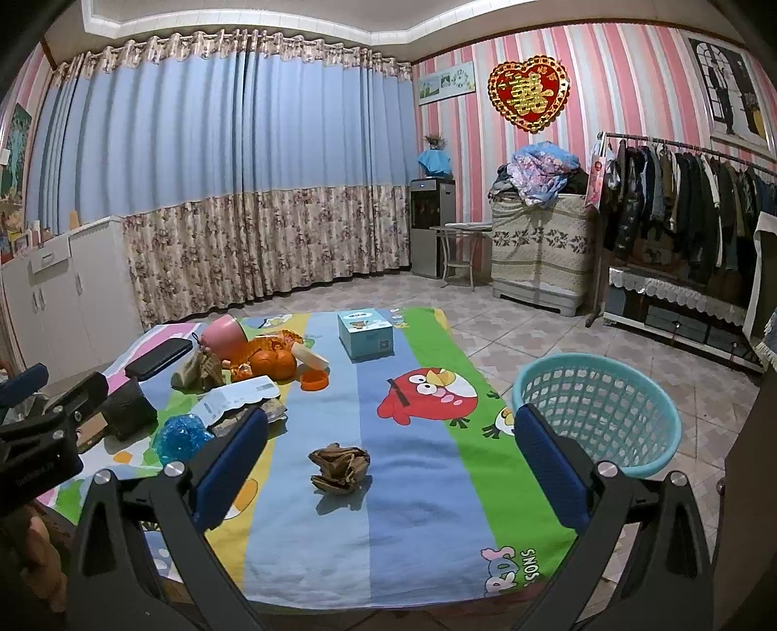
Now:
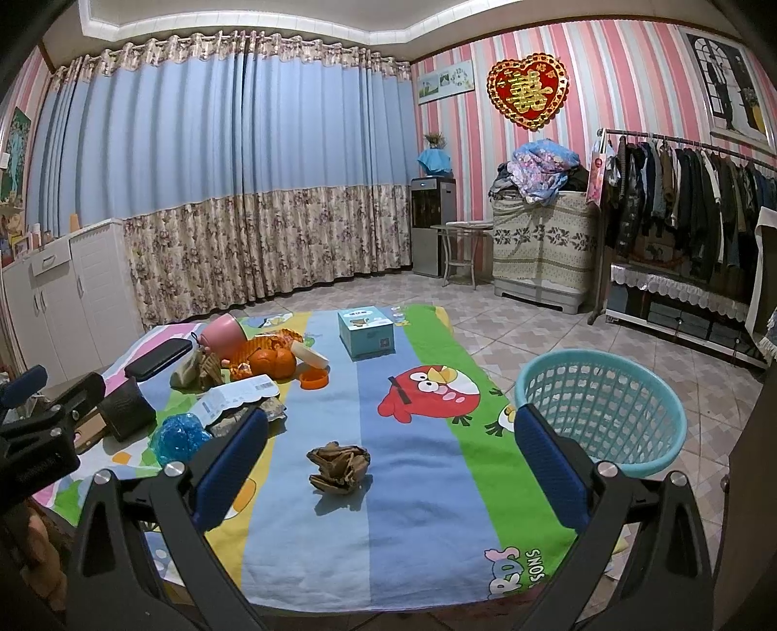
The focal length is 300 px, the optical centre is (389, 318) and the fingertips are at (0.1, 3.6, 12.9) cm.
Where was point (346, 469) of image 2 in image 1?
[347, 470]
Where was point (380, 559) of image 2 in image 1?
[379, 558]
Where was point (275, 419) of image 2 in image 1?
[276, 420]
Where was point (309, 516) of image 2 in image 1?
[310, 516]
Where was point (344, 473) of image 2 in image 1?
[345, 473]
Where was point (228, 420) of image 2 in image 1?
[230, 420]
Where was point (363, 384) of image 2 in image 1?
[363, 386]
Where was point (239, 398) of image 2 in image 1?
[240, 399]
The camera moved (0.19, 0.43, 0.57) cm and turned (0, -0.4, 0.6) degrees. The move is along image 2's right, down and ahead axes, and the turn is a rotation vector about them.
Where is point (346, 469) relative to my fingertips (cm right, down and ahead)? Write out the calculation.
In image 1: (347, 470)
Lens distortion: too large to triangulate
Depth: about 21.1 cm
Right of the camera: about -3.4 cm
Down from the camera: about 11.8 cm
Offset = (right, down, depth) - fingertips = (-3.4, 11.8, 21.1) - (0.1, 3.6, 12.9) = (-3.5, 8.2, 8.2) cm
Is that point where the fingertips would close? no
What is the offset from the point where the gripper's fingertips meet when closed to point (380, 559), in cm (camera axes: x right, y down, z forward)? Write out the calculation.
In image 1: (379, 558)
Lens distortion: too large to triangulate
Depth: about 15.8 cm
Right of the camera: about -0.7 cm
Down from the camera: about 16.8 cm
Offset = (right, down, depth) - fingertips = (-0.7, 16.8, 15.8) - (0.1, 3.6, 12.9) = (-0.8, 13.2, 2.9) cm
Is that point where the fingertips would close? no
